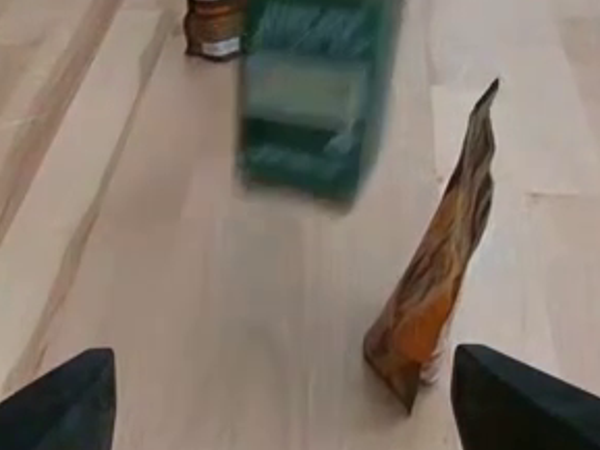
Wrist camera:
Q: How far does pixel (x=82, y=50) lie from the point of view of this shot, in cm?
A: 48.0
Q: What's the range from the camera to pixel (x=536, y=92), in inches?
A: 18.0
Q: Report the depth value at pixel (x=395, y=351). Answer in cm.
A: 27.7
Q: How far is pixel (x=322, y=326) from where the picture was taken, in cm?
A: 31.9
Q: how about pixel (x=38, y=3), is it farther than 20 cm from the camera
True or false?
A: true
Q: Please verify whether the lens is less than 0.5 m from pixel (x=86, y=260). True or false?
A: true
